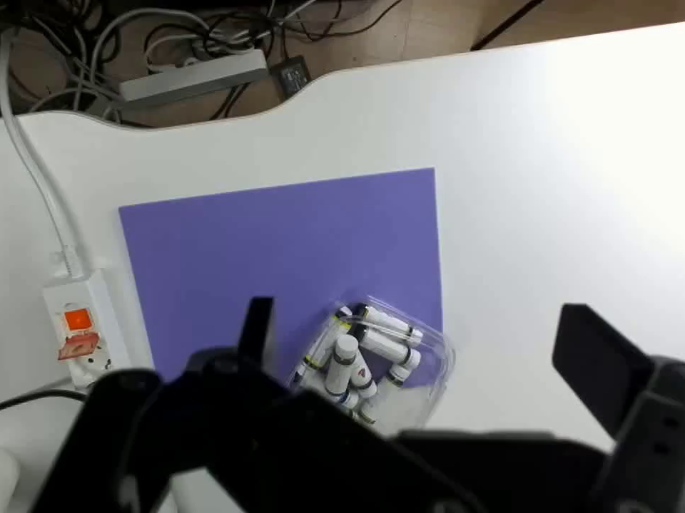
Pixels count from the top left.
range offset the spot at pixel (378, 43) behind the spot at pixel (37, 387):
890 millimeters
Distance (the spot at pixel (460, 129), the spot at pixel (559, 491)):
495 millimeters
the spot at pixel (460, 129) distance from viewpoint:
542 millimeters
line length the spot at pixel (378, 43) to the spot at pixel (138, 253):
1127 millimeters
